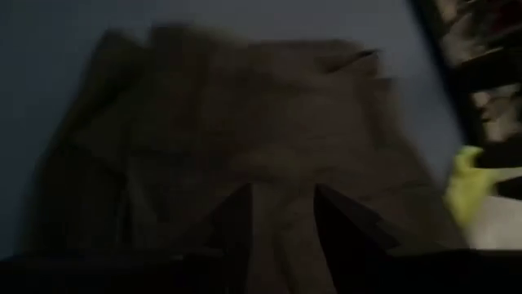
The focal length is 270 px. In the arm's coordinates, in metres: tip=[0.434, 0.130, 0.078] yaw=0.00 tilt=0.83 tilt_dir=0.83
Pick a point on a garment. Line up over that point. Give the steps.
Garment: at (234, 113)
Where the gripper would land: (210, 201)
Gap right in the image ≈ 0.016 m
Gap up in the image ≈ 0.062 m
Image right, in the arm's axes = (cos(yaw), sin(yaw)) = (cos(0.00), sin(0.00)) = (1.000, 0.000)
Image up, in the arm's axes = (-sin(yaw), cos(yaw)) = (0.000, 1.000)
Move = gap right · image right + gap up · image up = 0.016 · (1.000, 0.000) + 0.062 · (0.000, 1.000) = (0.016, 0.062) m
New position = tip + move = (0.434, 0.130) + (0.016, 0.062) = (0.450, 0.192) m
Length of the move = √(0.016² + 0.062²) = 0.064 m
Already lined up (within 0.02 m)? 0.064 ≥ 0.02, so no
